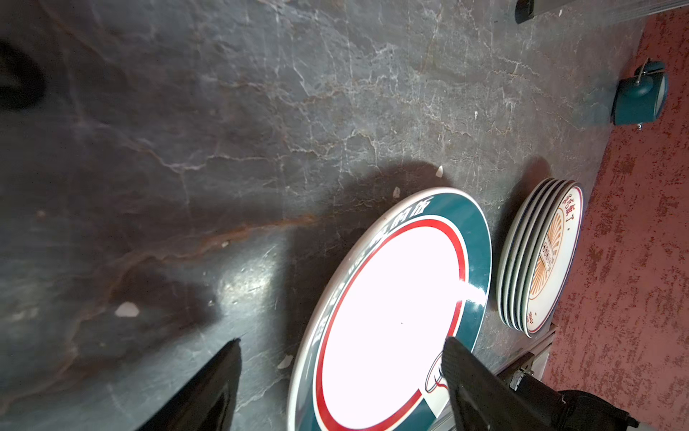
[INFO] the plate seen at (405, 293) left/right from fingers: 49 millimeters right.
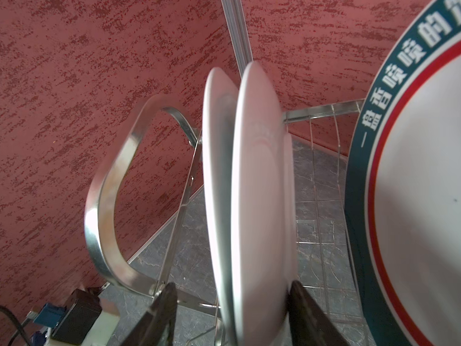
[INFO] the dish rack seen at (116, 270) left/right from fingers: 72 millimeters left.
